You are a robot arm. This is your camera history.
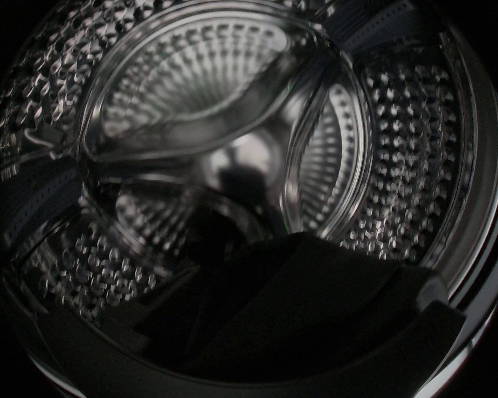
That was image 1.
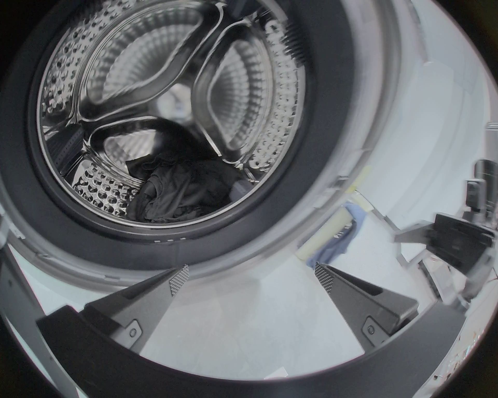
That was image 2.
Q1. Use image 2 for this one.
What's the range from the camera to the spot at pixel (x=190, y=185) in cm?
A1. 27.6 cm.

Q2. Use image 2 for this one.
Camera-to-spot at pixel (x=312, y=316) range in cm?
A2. 39.9 cm.

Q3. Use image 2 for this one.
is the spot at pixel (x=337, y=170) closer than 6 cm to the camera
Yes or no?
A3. No.

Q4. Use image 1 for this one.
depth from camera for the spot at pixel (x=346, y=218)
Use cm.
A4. 24.8 cm.

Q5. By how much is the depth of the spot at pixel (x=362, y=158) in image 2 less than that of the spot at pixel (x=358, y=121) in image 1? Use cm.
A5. 4.8 cm.

